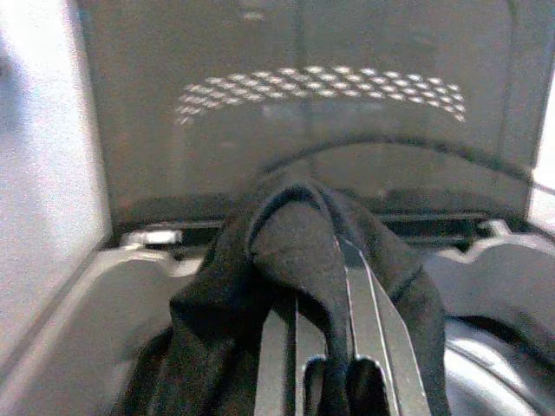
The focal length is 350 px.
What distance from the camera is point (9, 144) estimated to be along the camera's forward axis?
0.409m

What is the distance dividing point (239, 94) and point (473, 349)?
1.137 feet

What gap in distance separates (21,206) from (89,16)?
26.4 cm

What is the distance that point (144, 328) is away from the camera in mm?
313

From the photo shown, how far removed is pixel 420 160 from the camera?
34.3 centimetres

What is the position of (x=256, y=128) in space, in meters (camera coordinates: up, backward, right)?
(0.069, -0.316, -0.021)

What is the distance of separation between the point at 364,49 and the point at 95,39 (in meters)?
0.219

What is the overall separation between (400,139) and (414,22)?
9.9 centimetres

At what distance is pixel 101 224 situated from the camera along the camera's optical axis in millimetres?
316

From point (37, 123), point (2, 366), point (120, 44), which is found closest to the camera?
point (2, 366)

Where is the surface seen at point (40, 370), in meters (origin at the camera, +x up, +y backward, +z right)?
(-0.101, -0.215, -0.147)

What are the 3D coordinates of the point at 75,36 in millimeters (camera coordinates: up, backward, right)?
(132, -273, -160)

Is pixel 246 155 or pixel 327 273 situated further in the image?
pixel 246 155

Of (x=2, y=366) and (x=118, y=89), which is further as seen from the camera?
(x=118, y=89)

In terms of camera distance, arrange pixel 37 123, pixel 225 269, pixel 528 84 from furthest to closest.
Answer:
pixel 37 123
pixel 528 84
pixel 225 269

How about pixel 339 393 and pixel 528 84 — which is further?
pixel 528 84

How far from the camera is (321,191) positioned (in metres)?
0.103

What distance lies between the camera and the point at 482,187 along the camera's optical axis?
355 millimetres

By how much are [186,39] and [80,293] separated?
21.4 cm

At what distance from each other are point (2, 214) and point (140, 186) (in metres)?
0.204

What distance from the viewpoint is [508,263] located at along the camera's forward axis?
1.068 feet

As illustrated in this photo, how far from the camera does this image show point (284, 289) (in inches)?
3.04

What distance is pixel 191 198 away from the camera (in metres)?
0.327
